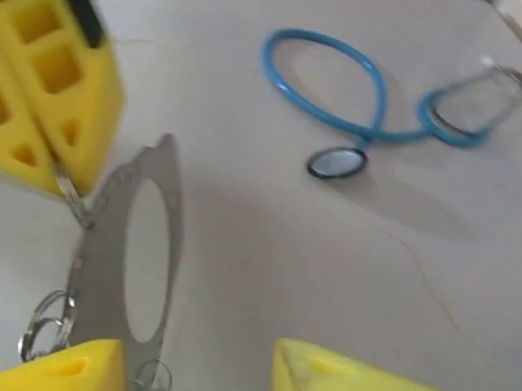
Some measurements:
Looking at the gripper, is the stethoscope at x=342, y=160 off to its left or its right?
Right for the stethoscope at x=342, y=160.
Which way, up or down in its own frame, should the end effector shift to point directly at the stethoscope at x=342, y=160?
You'd move down.
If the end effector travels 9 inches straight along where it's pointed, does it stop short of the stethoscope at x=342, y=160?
Yes
